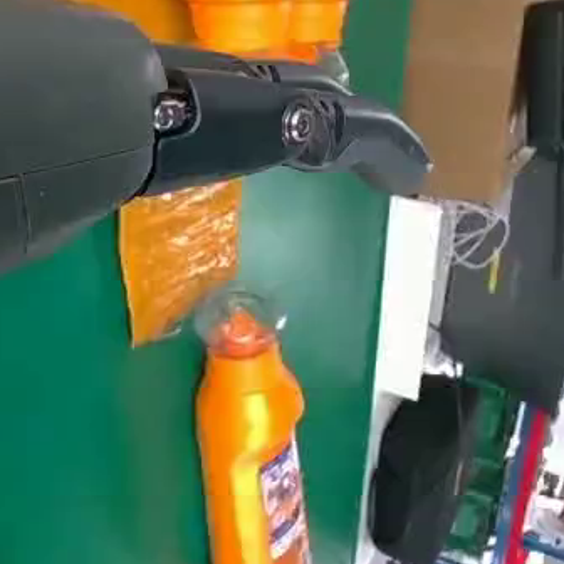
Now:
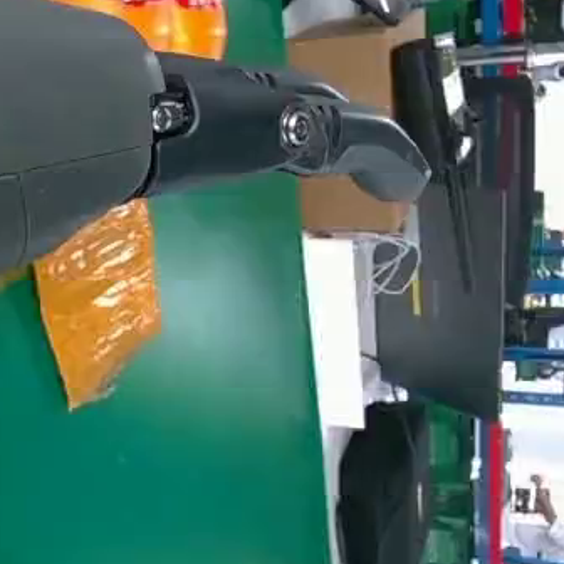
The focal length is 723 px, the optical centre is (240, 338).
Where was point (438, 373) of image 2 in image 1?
[503, 354]
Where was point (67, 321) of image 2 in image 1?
[144, 255]
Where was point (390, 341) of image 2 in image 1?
[458, 314]
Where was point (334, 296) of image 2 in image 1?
[413, 261]
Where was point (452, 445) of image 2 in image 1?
[493, 422]
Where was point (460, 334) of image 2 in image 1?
[536, 319]
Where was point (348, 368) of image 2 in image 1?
[413, 339]
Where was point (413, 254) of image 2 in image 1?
[501, 228]
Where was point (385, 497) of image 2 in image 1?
[424, 471]
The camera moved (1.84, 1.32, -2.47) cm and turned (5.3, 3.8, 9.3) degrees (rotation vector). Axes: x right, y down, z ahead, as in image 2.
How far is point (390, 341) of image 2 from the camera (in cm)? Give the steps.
Match in image 1: (458, 314)
Lens distortion: small
Without the rotation = (458, 314) rotated by (-5.3, -3.8, -9.3) degrees = (405, 350)
Shift in x = 405 - 390 = 15 px
Pixels from centre = 405 - 240 = 165 px
Depth = (focal length × move right - pixels from centre × move ahead) / shift = (723 × 1.84 - 165 × (-2.47)) / 15 = (1330.32 - (-407.55)) / 15 = 1737.87 / 15 = 115.9 cm
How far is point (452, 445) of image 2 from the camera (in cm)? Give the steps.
Match in image 1: (493, 422)
Lens distortion: small
Without the rotation = (493, 422) rotated by (-5.3, -3.8, -9.3) degrees = (459, 450)
Shift in x = 459 - 452 = 7 px, too small to triangulate
Depth ≈ 297.3 cm
